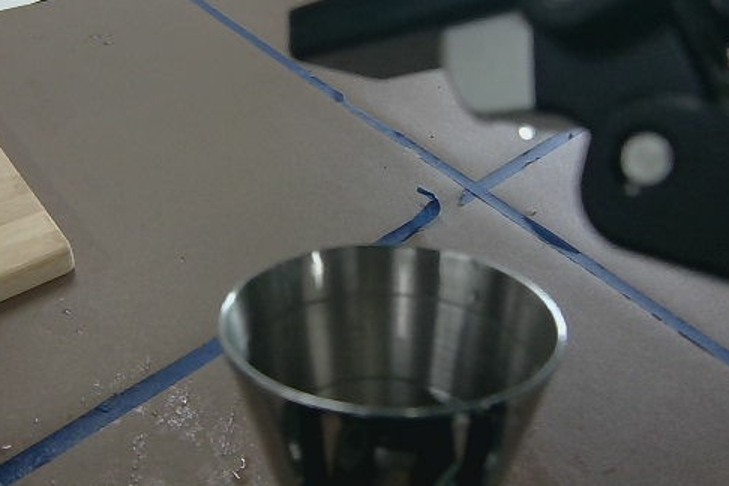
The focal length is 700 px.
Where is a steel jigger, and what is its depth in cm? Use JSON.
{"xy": [393, 366], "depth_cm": 19.7}
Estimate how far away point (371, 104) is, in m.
0.53
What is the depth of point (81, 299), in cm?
35.6
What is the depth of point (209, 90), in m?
0.53
